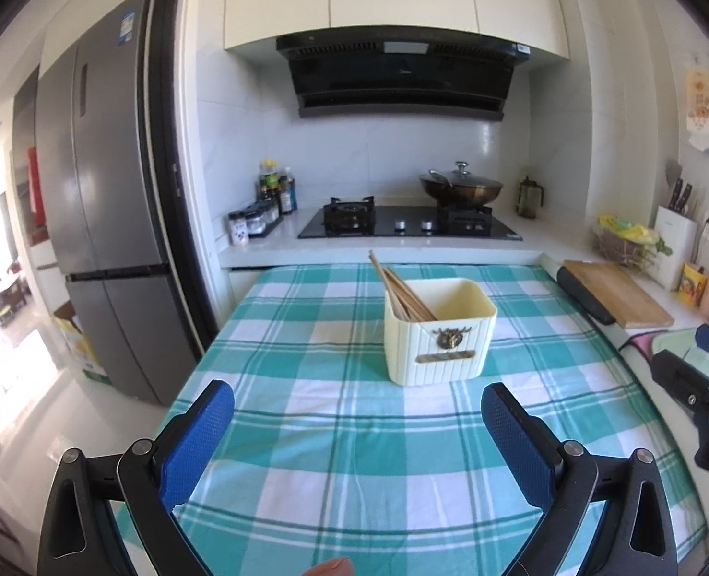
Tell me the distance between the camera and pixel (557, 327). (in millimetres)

546 mm

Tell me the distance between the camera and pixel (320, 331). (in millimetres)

592 mm

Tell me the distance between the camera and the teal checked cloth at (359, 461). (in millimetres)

334 mm

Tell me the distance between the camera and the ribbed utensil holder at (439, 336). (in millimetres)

401 mm

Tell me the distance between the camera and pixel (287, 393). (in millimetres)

445 mm

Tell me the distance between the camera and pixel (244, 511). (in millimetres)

262 mm

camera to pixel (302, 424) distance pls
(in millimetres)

390 mm

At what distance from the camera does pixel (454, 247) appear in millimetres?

826 mm

